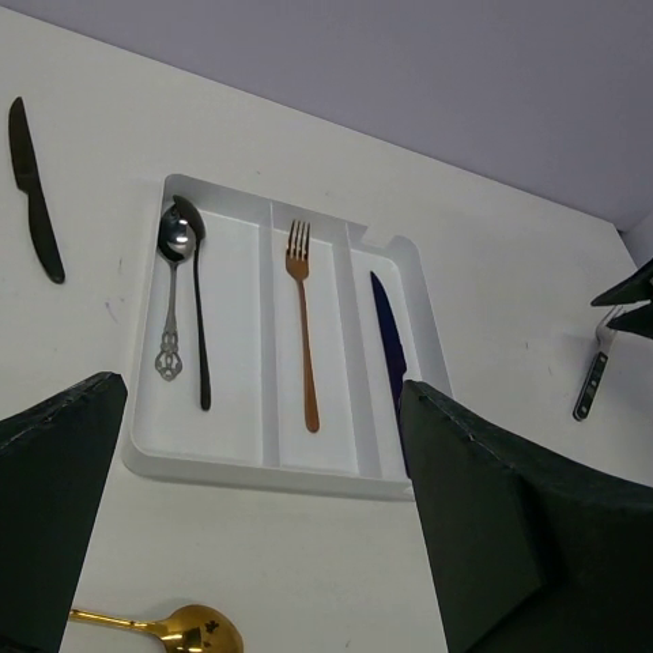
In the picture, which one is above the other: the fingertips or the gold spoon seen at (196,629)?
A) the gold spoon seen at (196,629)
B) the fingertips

B)

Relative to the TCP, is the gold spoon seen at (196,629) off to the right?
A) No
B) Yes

A)

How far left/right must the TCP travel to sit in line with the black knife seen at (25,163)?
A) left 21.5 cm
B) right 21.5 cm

A)

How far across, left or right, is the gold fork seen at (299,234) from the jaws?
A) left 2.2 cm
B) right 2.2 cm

B)

